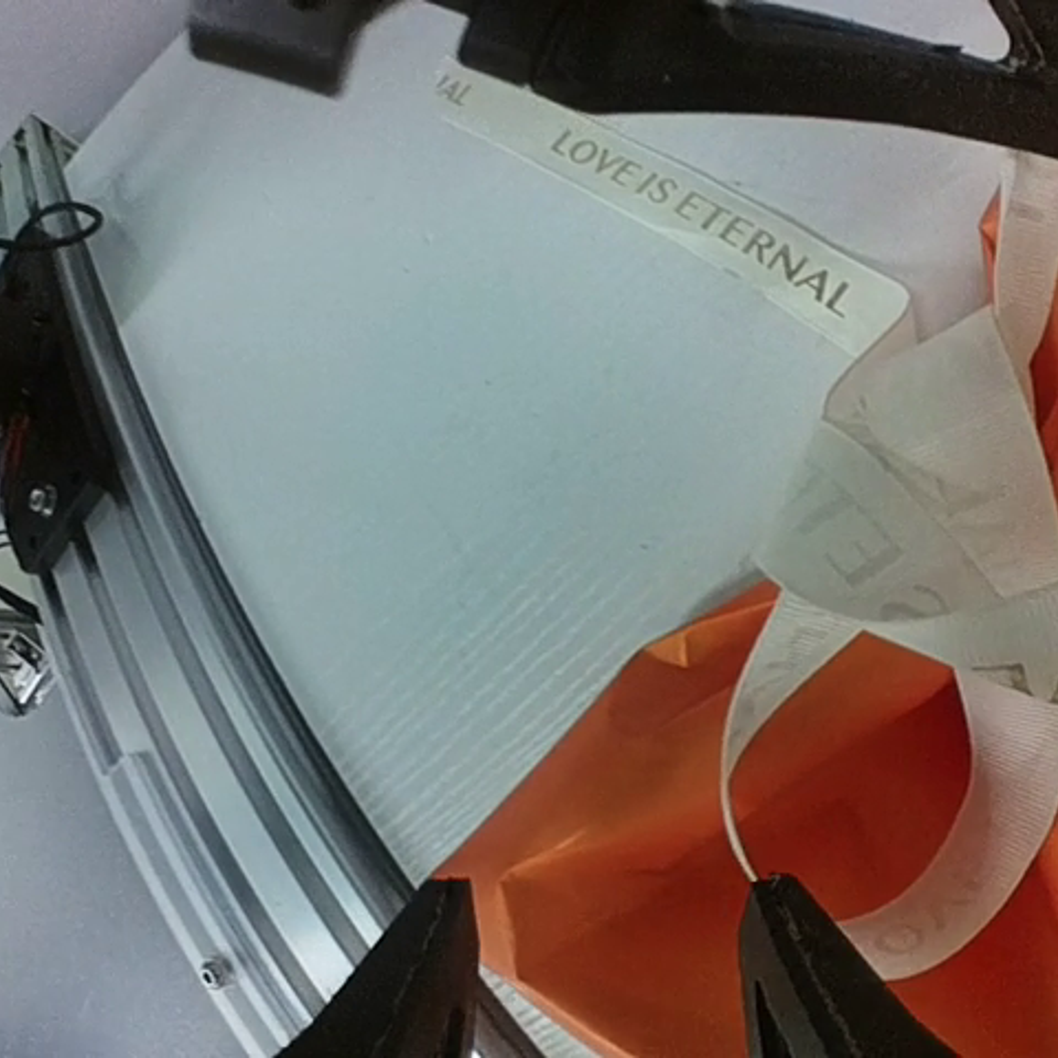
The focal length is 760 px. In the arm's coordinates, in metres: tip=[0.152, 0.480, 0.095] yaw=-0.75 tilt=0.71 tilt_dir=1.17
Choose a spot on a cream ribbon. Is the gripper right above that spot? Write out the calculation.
Cream ribbon: at (1019, 640)
Going straight down, the gripper lands at: (679, 848)
Gap right in the picture ≈ 0.050 m
Gap up in the picture ≈ 0.034 m
Picture right, in the arm's axes = (cos(yaw), sin(yaw)) = (cos(-0.75), sin(-0.75)) = (0.732, -0.682)
Picture up, in the arm's axes = (-sin(yaw), cos(yaw)) = (0.682, 0.732)
Move = gap right × picture right + gap up × picture up = 0.050 × (0.732, -0.682) + 0.034 × (0.682, 0.732) = (0.060, -0.009) m
New position = tip + move = (0.152, 0.480) + (0.060, -0.009) = (0.212, 0.471) m
Distance to move = √(0.060² + (-0.009)²) = 0.061 m
Lined up (within 0.02 m)? 0.061 ≥ 0.02, so no
